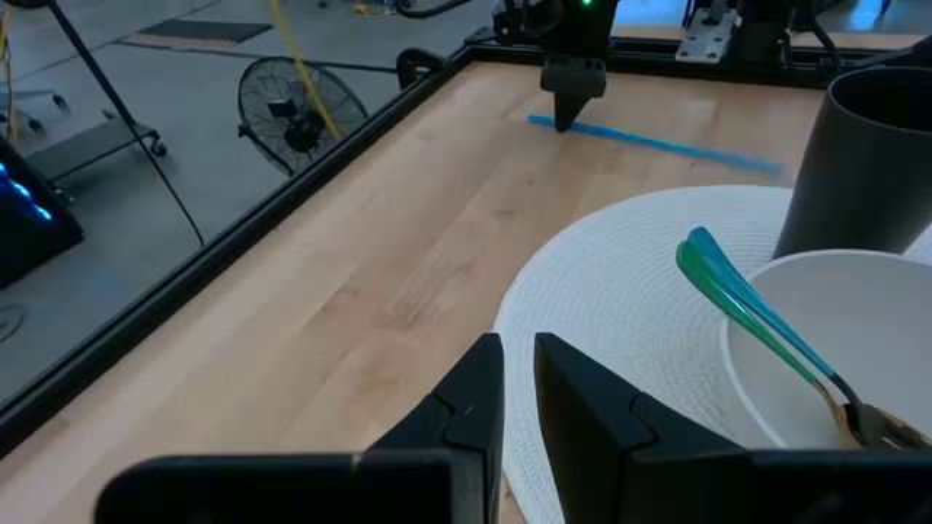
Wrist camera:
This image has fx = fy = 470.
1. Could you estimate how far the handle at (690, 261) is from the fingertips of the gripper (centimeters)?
14.9 centimeters.
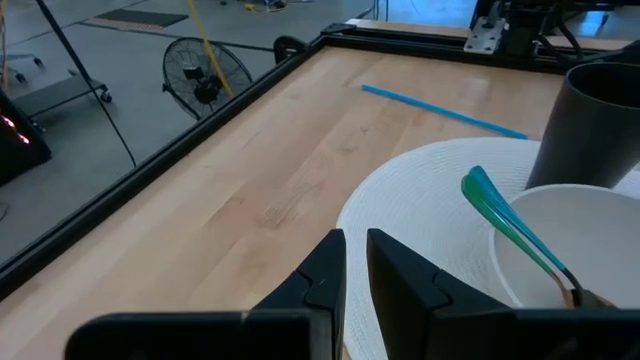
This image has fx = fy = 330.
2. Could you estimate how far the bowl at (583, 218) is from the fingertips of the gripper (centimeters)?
23.8 centimeters.
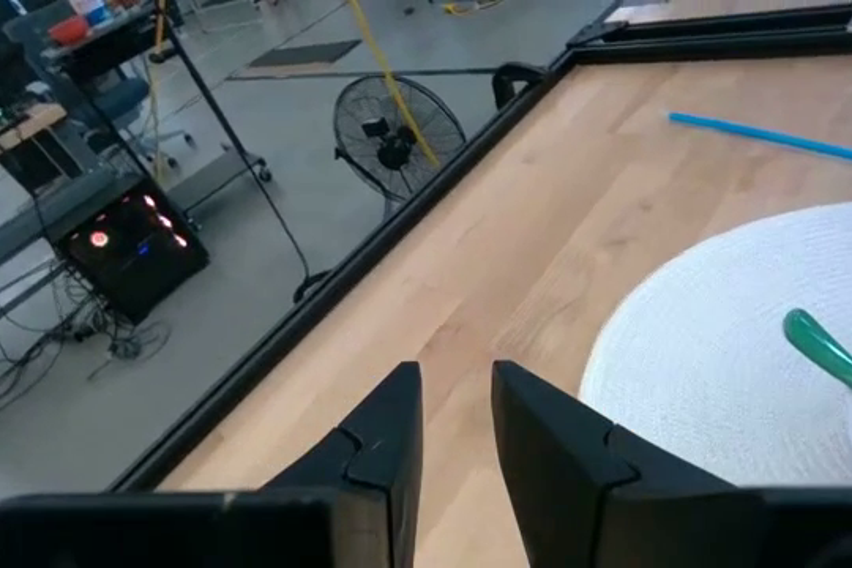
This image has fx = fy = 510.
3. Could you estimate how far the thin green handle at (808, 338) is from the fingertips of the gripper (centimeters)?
18.0 centimeters.
